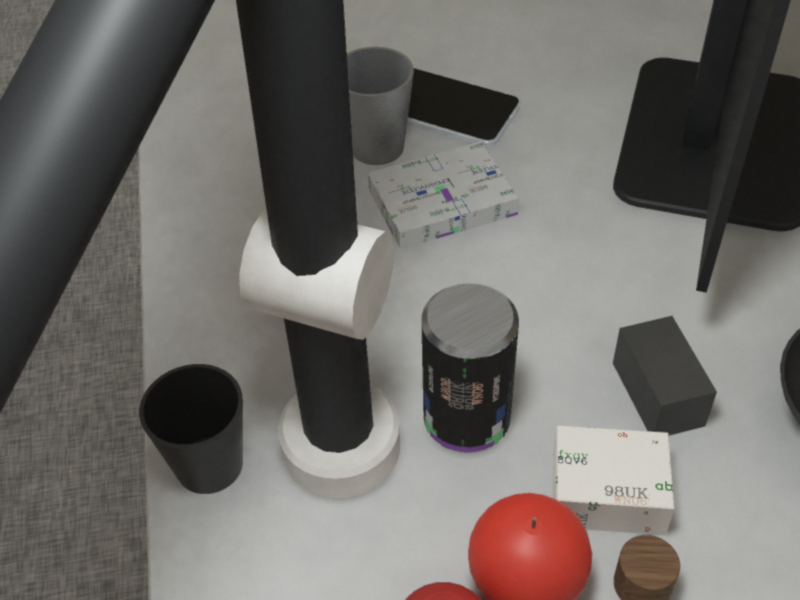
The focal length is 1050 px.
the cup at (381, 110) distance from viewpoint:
934mm
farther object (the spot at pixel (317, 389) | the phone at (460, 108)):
the phone at (460, 108)
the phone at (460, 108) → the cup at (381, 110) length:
126mm
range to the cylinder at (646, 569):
678mm
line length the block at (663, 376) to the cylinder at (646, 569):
151mm
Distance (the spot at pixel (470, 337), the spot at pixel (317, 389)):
106mm
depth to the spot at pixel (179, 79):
1089mm
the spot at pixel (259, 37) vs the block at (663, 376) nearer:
the spot at pixel (259, 37)
